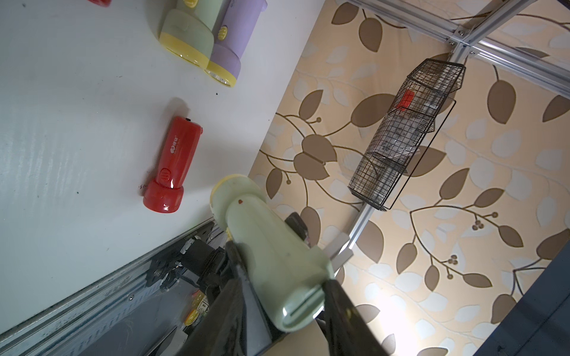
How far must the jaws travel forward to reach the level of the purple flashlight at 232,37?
235 millimeters in the pointing direction.
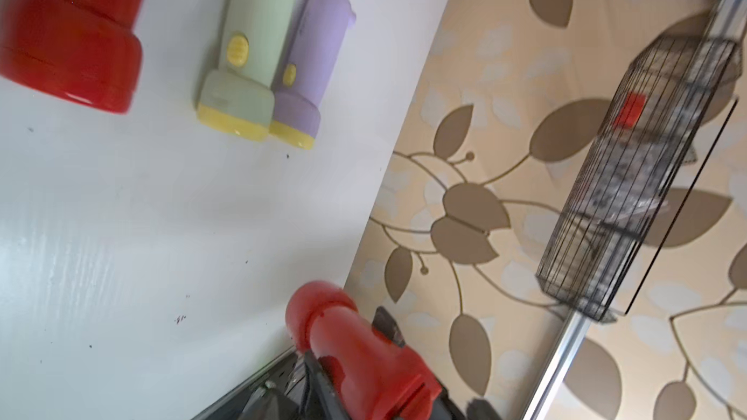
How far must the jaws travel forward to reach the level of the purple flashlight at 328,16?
262 millimeters in the pointing direction.
